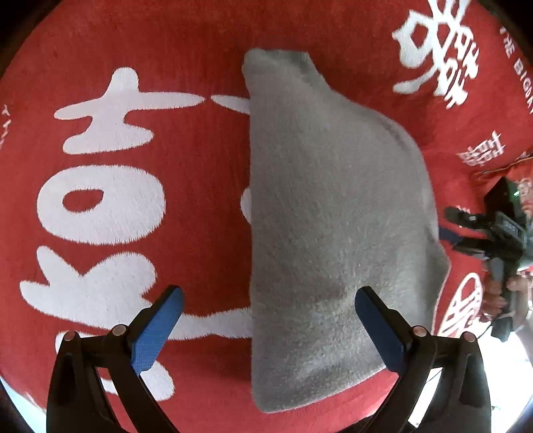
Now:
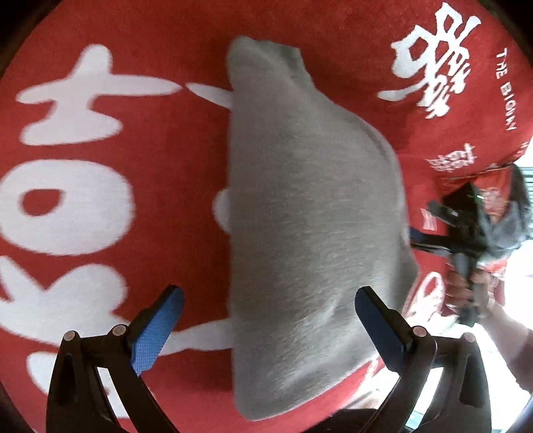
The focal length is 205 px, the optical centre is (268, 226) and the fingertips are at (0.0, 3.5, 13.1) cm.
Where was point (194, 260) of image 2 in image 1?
[220, 251]
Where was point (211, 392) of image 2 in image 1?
[232, 380]
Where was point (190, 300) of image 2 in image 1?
[215, 288]
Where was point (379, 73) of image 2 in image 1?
[387, 65]
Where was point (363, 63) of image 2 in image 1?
[369, 58]
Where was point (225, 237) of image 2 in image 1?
[249, 229]
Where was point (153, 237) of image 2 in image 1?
[183, 230]
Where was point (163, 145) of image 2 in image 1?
[190, 150]
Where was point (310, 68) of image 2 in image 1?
[321, 70]
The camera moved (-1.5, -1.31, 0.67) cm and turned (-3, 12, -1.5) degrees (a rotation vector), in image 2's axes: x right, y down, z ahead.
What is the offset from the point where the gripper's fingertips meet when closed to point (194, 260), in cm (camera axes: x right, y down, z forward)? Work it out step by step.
Match in image 1: (220, 251)
Lens distortion: too large to triangulate
Estimated depth ≈ 12.5 cm
Right of the camera ≈ -4.8 cm
Down from the camera ≈ 2.2 cm
From the fingertips = (right, down, depth) - fingertips = (-4.8, 2.2, 12.5) - (0.0, 3.5, 13.1) = (-4.8, -1.3, -0.6) cm
Between the fingers? maybe
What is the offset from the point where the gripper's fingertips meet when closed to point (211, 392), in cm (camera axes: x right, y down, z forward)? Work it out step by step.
Match in image 1: (232, 380)
Lens distortion: too large to triangulate
Estimated depth ≈ 11.9 cm
Right of the camera ≈ -4.5 cm
Down from the camera ≈ 13.2 cm
From the fingertips = (right, down, depth) - fingertips = (-4.5, 13.2, 11.9) - (0.0, 3.5, 13.1) = (-4.5, 9.7, -1.2) cm
Between the fingers? no
